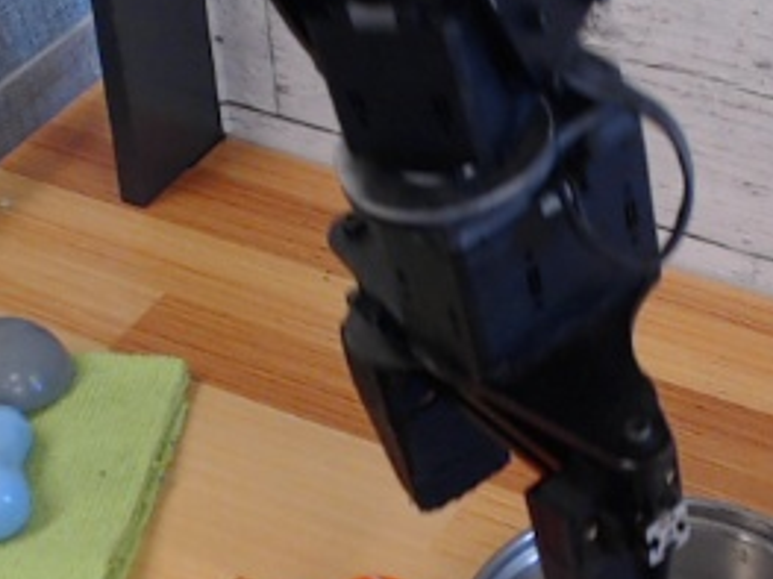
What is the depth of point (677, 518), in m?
0.339
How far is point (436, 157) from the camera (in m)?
0.308
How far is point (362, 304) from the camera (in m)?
0.384
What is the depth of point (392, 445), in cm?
39.9
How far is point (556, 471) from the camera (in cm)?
34.6
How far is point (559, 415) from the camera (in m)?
0.330
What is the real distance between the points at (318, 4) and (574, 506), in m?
0.102
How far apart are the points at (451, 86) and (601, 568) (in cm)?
10.0
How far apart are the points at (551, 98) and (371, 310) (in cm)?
7.6
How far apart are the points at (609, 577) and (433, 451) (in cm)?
5.9
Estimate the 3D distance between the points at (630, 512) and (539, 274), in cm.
4.8
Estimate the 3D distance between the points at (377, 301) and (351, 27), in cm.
9.2
